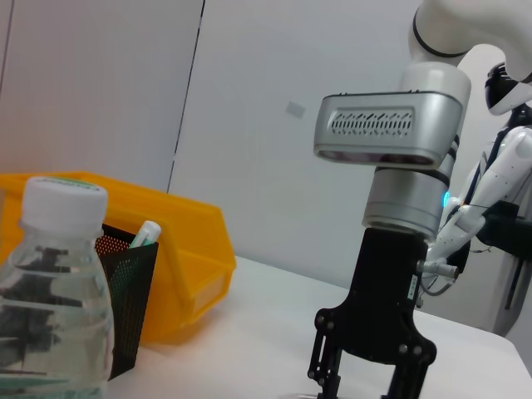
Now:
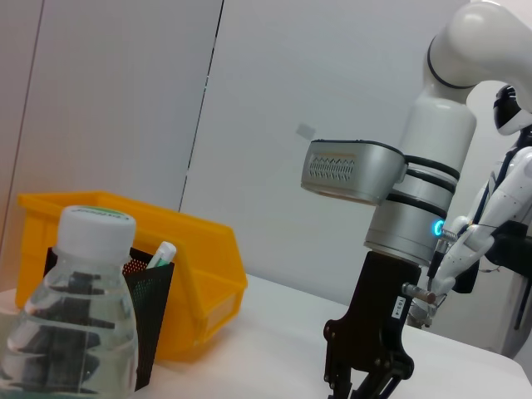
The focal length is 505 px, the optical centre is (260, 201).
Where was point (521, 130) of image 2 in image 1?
[512, 109]
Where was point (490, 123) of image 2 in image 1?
[481, 103]
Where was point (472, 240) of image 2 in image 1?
[463, 221]
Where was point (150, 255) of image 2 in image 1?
[132, 234]
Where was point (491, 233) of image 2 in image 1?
[482, 214]
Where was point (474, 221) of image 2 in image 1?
[465, 202]
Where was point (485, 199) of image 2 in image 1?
[477, 179]
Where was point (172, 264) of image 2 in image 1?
[156, 244]
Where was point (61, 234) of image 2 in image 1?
[26, 207]
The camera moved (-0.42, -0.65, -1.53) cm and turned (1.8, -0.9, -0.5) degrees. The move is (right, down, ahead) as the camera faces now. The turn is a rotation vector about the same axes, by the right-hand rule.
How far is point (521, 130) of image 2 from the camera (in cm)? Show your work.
In image 1: (512, 109)
Lens distortion: small
Without the rotation = (512, 109) rotated by (-1.8, 0.9, 0.5) degrees = (521, 127)
Parallax in y = 127 - 130 = -3 px, too small to triangulate
Depth ≈ 206.3 cm
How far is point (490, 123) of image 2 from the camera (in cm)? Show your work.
In image 1: (481, 103)
Lens distortion: small
Without the rotation = (481, 103) rotated by (-1.8, 0.9, 0.5) degrees = (490, 121)
Parallax in y = 121 - 123 = -2 px, too small to triangulate
Depth ≈ 239.2 cm
